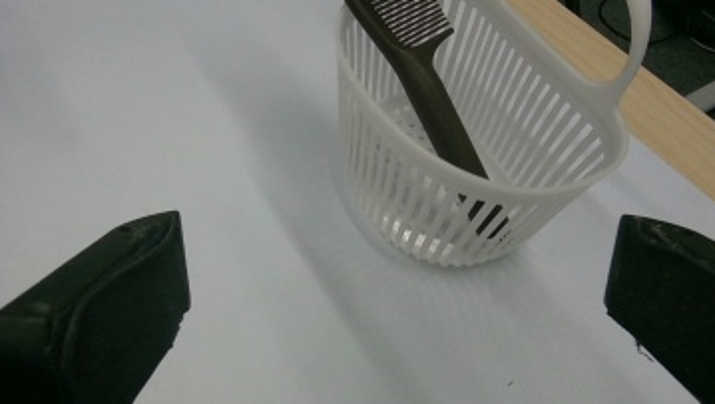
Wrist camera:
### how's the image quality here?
it's a bit soft and grainy, with dim, fairly even light and faint shadows.

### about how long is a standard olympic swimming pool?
an olympic swimming pool is 50 metres long.

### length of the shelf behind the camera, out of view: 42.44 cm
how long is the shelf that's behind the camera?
42.44 cm

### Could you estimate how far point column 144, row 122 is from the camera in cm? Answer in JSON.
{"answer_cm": 27.8}

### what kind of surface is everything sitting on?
it's a smooth white surface, like a covered tabletop, with a wood-coloured edge behind it.

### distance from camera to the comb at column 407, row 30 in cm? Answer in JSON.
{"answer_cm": 20.5}

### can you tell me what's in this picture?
a white slotted plastic basket with a dark comb in it stands on a white surface, with two dark gripper fingers at the sides.

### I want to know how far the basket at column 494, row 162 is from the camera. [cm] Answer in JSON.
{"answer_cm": 26.0}

